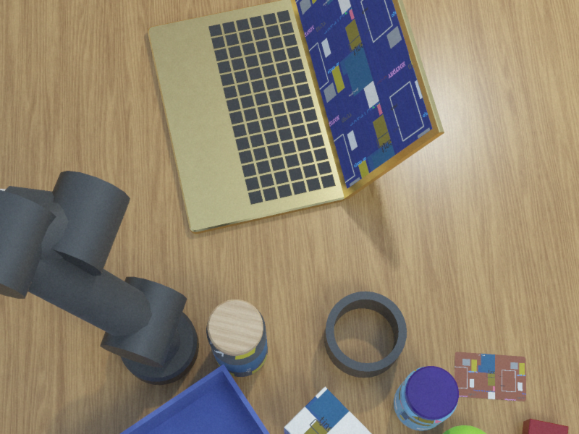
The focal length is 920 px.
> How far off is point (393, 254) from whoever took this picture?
45.8 inches
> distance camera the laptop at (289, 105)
47.8 inches
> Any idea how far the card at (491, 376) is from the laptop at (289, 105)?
16.9 inches
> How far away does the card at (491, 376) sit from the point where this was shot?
43.9 inches
